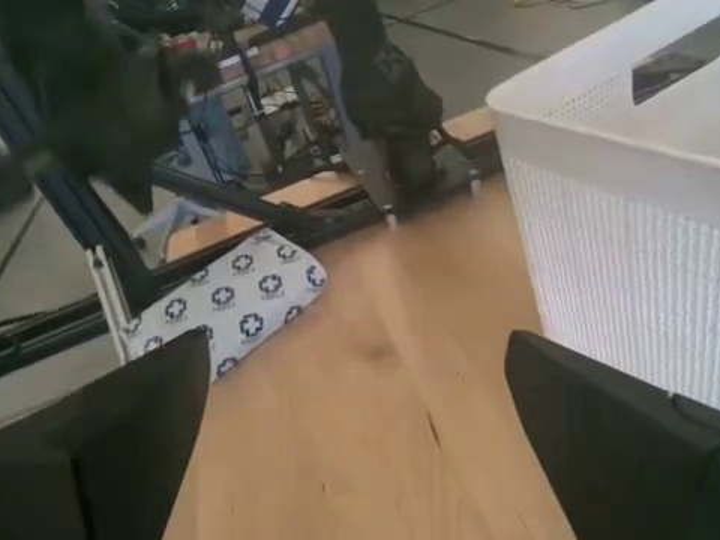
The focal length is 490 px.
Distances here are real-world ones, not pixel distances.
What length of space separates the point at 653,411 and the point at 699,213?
0.421 ft

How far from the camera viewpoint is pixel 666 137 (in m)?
0.319

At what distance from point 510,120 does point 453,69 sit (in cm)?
298.9

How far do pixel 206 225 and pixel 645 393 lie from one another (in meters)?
0.672

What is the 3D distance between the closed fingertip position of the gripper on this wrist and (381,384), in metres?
0.297

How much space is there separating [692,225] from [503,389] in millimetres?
213

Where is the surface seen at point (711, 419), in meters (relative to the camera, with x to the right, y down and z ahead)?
(0.049, 0.021, 0.071)

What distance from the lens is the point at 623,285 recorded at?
0.226 m

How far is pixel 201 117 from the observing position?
6.255 ft

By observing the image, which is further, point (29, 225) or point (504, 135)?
point (29, 225)

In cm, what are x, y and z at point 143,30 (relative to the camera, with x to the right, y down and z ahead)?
(-13.5, -14.9, 29.0)

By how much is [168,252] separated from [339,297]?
0.298 m

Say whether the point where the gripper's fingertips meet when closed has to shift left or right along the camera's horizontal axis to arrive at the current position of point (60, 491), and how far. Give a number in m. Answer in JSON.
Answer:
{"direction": "left", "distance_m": 0.033}

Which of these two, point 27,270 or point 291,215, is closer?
point 291,215

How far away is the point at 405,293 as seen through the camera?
47.5 cm

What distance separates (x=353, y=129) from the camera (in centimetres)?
55.8

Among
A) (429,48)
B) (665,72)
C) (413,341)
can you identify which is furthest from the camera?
(429,48)

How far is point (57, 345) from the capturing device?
0.566 meters

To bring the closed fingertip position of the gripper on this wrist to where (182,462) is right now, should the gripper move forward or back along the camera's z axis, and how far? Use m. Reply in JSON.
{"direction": "back", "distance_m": 0.027}

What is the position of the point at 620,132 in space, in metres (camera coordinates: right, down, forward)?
(0.153, -0.081, 0.298)

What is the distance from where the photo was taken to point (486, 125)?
681 millimetres

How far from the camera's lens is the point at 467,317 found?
428 mm

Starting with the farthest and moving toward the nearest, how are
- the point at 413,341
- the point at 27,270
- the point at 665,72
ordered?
the point at 27,270, the point at 413,341, the point at 665,72

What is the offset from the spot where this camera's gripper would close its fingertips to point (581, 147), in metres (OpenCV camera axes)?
(0.085, -0.067, 0.088)

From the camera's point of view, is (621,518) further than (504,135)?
No

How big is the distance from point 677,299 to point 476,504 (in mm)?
176

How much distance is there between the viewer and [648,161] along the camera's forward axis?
0.175m
